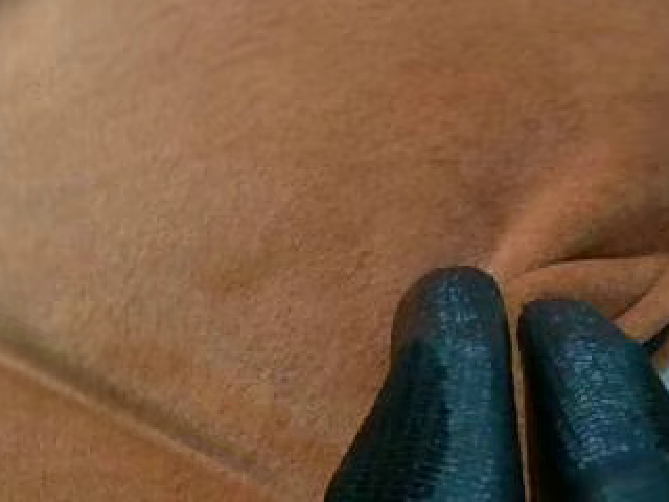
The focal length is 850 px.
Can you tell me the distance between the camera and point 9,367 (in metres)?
0.119

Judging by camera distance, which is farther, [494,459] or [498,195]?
[498,195]

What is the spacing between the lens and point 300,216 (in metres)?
0.114

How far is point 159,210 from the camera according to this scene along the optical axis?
11.8cm

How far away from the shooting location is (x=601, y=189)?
11.4cm

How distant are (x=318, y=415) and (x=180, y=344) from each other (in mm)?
20

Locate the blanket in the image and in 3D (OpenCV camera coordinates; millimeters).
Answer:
(314,103), at (-2, -21, 121)

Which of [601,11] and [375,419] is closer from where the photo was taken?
[375,419]

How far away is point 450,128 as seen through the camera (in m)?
0.119

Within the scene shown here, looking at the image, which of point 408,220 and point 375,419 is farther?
point 408,220

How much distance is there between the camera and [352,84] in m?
0.122

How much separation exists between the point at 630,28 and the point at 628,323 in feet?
0.160

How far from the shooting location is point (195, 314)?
111mm

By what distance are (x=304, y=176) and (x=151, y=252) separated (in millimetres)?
22

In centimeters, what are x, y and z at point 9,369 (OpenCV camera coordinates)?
(-4.2, 1.6, 11.9)

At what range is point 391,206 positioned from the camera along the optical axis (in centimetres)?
11.4

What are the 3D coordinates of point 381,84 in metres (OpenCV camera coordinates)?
(0.007, -0.024, 0.122)
